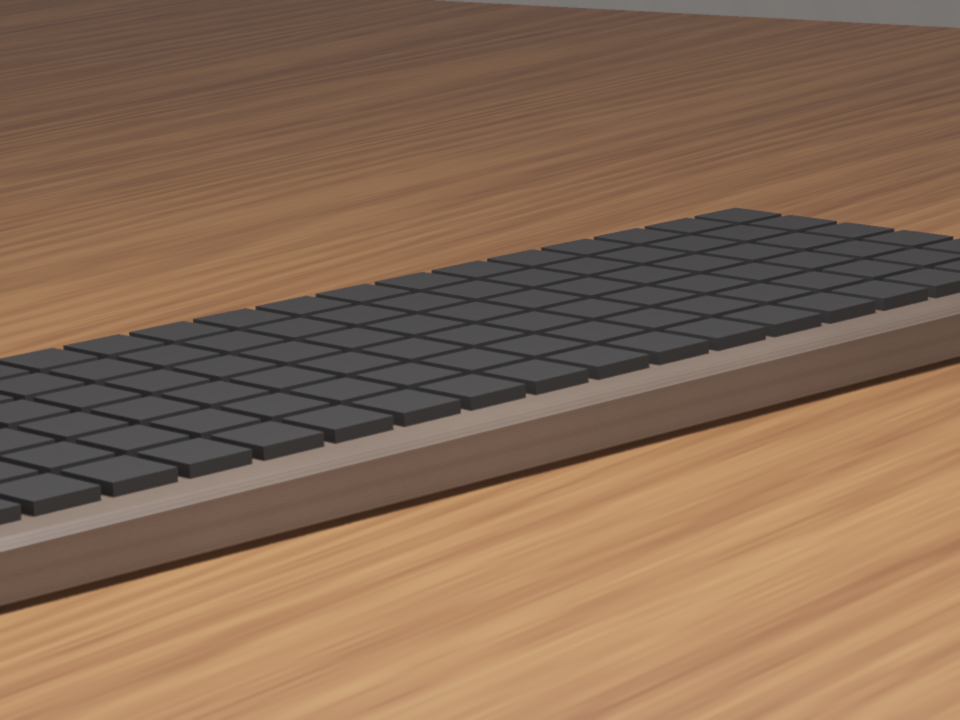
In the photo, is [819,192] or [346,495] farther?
[819,192]

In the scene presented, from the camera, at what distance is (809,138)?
1237 mm

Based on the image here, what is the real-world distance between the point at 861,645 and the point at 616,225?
43.2cm

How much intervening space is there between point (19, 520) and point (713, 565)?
0.427 feet

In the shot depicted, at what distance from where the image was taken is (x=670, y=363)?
834mm

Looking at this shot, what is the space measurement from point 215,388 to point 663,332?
11.1 cm

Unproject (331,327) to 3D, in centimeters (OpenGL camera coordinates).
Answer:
(-3.4, 0.7, -86.9)

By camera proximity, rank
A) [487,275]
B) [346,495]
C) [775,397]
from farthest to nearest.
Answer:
[487,275] > [775,397] > [346,495]

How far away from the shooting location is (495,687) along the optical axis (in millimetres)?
647

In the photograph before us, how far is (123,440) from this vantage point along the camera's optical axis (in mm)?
762

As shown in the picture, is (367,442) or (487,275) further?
(487,275)

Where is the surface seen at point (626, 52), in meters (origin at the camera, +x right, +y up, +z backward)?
(0.056, 0.117, -1.463)

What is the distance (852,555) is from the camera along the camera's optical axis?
0.725 meters

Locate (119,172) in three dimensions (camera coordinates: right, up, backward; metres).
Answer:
(-0.114, 0.059, -1.210)

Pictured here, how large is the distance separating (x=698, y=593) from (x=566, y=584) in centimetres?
2.6

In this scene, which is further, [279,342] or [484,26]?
[484,26]

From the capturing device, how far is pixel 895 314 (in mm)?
880

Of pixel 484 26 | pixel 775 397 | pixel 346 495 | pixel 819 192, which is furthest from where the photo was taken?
pixel 484 26

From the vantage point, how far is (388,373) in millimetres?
818

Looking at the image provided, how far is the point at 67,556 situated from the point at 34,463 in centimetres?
4.0

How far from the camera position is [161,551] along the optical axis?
726mm

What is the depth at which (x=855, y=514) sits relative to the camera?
29.76 inches

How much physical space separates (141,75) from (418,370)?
0.639 m
